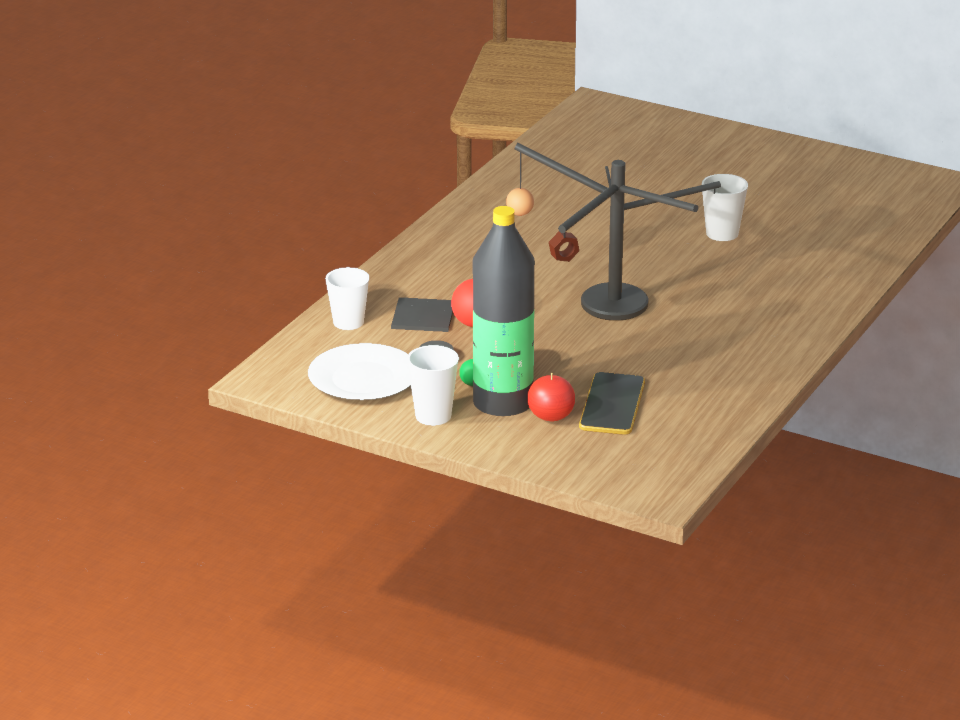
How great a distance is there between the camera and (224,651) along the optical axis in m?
4.478

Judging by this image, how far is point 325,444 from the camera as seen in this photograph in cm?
502.8

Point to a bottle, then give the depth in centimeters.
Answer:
(503, 319), 388.1 centimeters

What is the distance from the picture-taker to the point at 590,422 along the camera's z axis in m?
3.931

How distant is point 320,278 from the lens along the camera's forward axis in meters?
5.577

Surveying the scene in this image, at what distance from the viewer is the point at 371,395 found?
3.988 metres

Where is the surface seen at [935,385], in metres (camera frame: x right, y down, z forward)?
(0.809, 0.045, 4.865)

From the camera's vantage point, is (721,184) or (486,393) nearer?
(486,393)

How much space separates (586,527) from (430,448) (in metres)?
0.955

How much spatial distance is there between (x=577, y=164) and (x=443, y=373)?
886 mm

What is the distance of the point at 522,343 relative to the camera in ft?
12.831

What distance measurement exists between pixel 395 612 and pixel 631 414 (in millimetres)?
796

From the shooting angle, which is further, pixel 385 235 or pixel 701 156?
pixel 385 235

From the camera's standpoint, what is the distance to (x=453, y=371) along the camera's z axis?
3.902 meters

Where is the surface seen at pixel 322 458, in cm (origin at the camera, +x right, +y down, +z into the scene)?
(-28.7, 17.9, 498.6)

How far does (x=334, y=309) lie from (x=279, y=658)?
643mm

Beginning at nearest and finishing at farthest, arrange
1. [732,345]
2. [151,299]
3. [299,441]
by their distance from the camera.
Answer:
[732,345] → [299,441] → [151,299]

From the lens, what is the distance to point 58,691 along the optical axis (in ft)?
14.387
